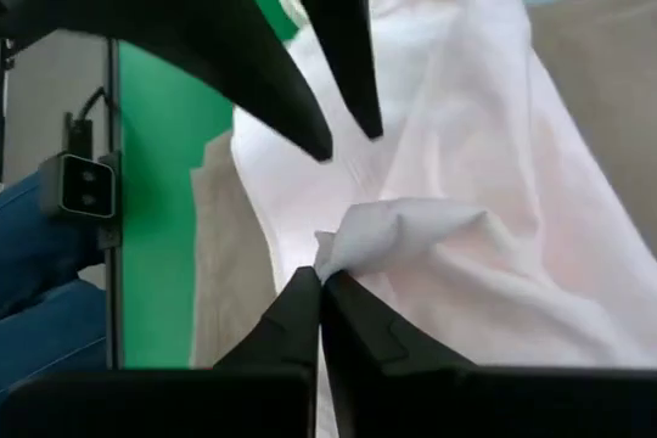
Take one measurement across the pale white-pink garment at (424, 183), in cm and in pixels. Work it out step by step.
True size ≈ 12.4 cm
Endpoints: (243, 183), (607, 183)
Size in the image = 607 - 243 = 364 px
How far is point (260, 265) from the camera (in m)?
0.171
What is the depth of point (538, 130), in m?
0.122
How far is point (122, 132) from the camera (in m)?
0.324
